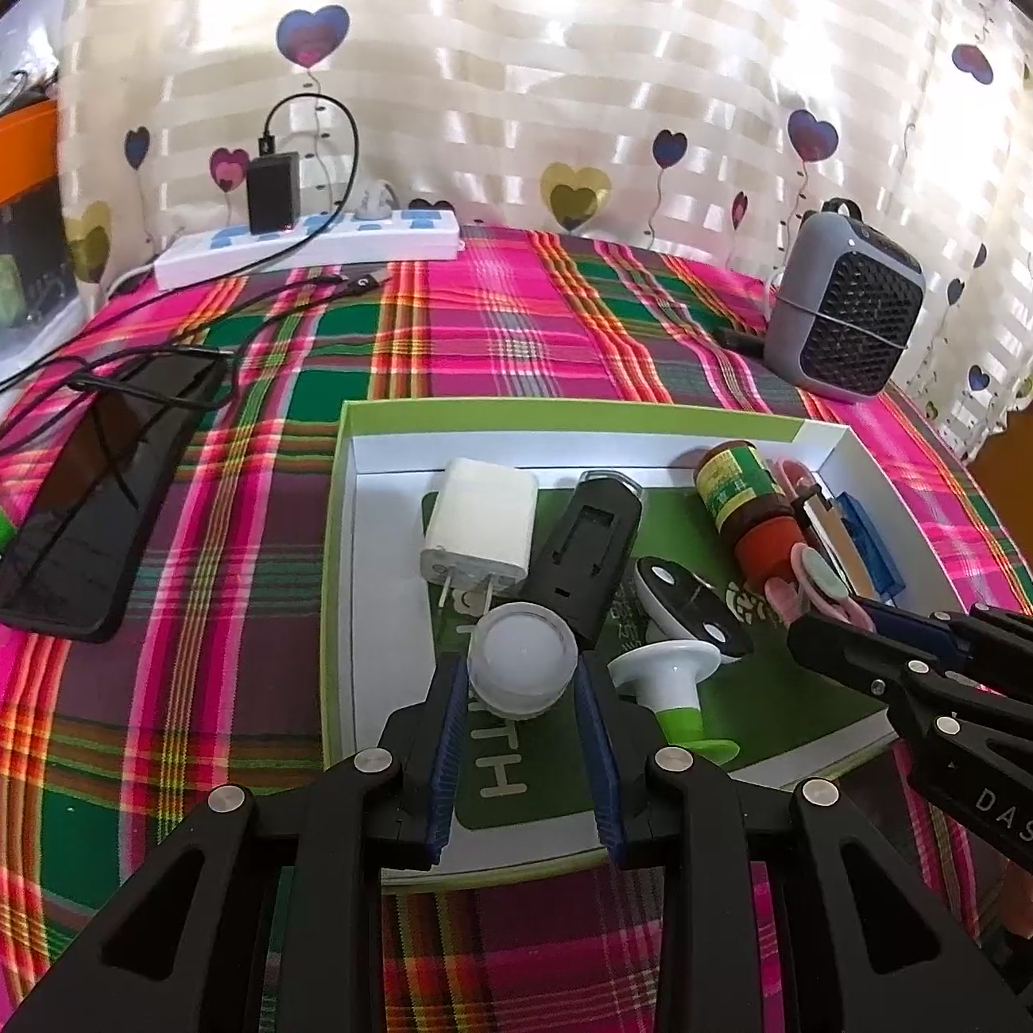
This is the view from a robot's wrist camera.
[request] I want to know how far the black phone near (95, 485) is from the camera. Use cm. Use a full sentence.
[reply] The estimated depth of the black phone near (95, 485) from the camera is 14.8 cm.
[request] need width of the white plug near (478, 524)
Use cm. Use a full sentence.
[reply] The real-world width of the white plug near (478, 524) is close to 3.2 cm.
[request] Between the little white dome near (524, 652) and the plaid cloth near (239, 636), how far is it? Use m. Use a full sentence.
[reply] From the plaid cloth near (239, 636) to the little white dome near (524, 652) it is 0.090 m.
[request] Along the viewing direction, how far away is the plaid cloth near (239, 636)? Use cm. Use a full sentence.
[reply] The plaid cloth near (239, 636) is at a depth of 13.4 cm.
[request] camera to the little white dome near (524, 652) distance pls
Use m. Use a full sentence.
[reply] The little white dome near (524, 652) appears at a camera distance of 0.118 m.
